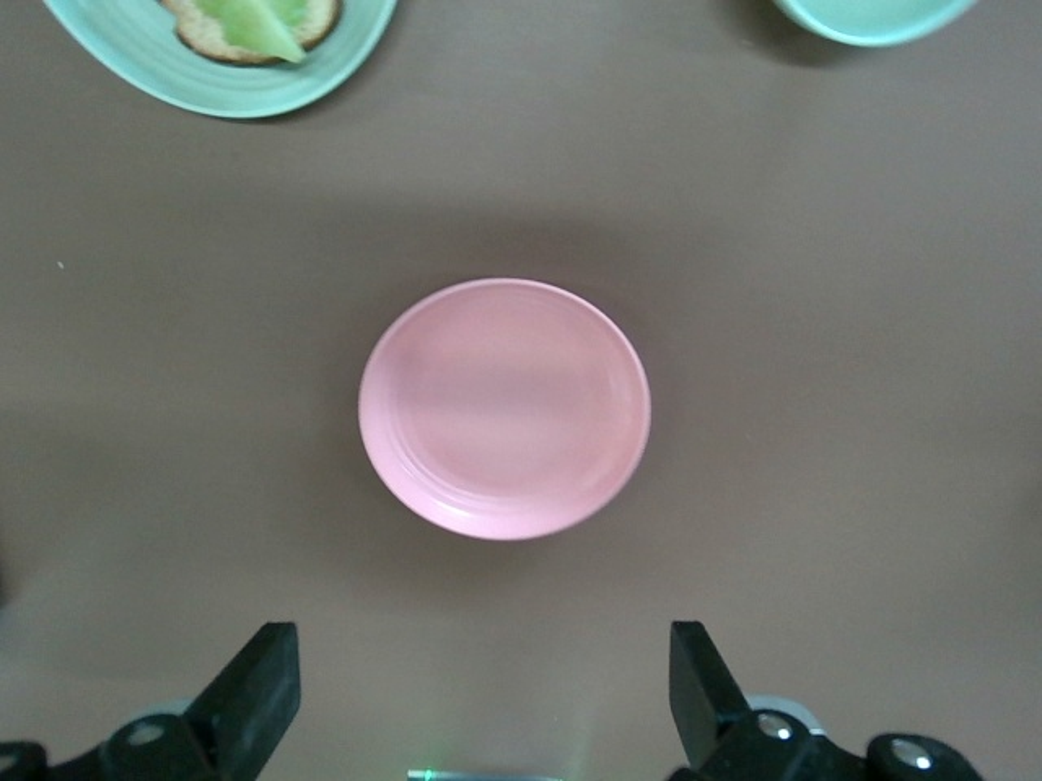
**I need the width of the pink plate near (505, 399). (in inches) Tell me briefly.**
I'd put it at 8 inches.

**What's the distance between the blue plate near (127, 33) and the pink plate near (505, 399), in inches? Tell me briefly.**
They're about 12 inches apart.

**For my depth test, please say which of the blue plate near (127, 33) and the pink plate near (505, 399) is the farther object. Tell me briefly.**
The pink plate lies farther out.

